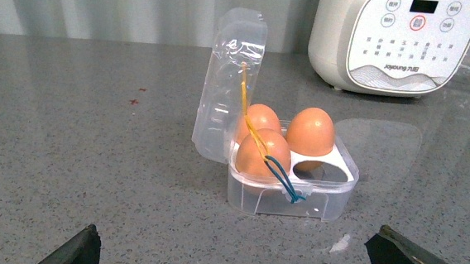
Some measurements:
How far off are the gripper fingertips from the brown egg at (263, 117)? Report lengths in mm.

187 millimetres.

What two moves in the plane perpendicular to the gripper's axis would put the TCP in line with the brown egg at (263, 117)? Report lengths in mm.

Right: 40 millimetres, down: 31 millimetres.

